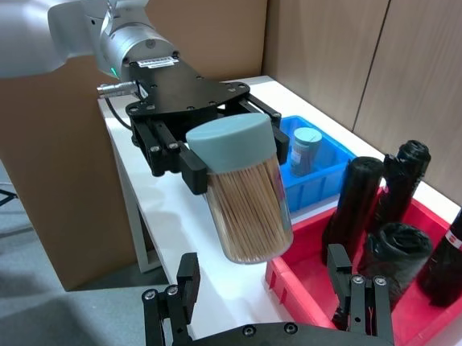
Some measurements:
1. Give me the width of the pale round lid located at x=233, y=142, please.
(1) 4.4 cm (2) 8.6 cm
(1)
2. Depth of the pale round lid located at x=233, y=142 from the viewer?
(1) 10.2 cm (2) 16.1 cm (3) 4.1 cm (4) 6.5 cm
(2)
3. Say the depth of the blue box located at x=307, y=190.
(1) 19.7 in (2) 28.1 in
(1)
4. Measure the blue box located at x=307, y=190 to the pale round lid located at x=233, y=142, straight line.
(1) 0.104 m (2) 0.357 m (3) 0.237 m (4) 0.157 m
(2)
